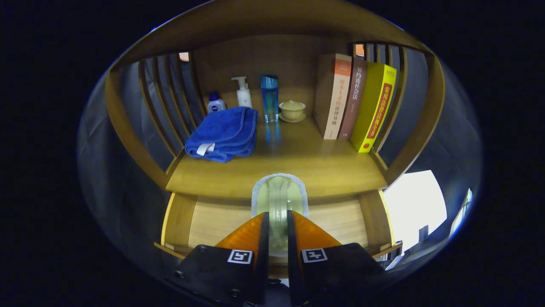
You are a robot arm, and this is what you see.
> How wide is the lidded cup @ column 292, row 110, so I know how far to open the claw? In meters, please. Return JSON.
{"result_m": 0.072}
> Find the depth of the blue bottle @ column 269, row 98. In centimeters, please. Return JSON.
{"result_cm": 38.8}
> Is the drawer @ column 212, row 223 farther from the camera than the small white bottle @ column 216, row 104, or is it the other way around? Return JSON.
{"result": "small white bottle"}
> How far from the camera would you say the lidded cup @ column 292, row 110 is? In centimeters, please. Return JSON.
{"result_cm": 39.2}
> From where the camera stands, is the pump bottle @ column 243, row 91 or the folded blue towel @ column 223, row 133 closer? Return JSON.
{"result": "folded blue towel"}
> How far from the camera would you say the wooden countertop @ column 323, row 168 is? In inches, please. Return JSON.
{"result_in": 11.8}
